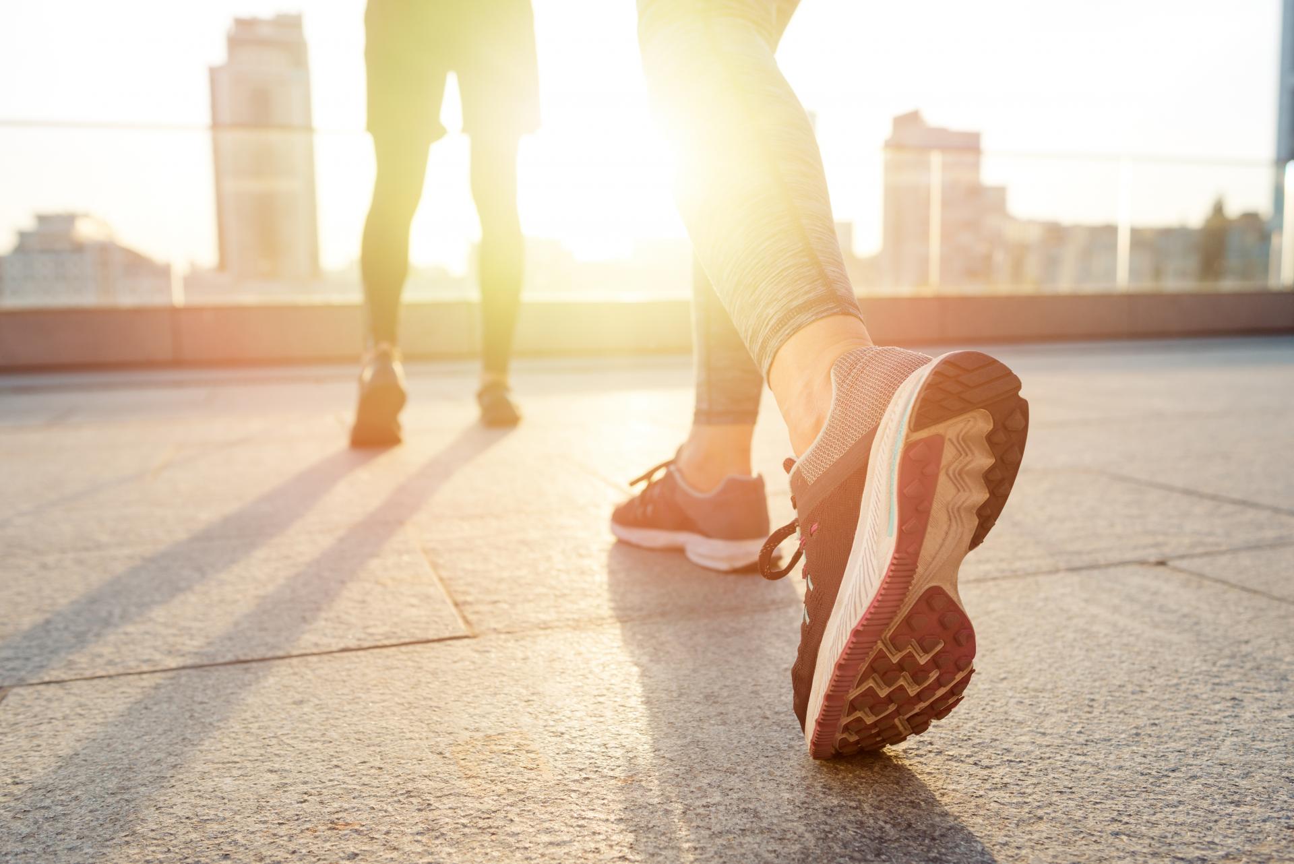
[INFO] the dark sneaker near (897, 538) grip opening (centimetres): 10.1
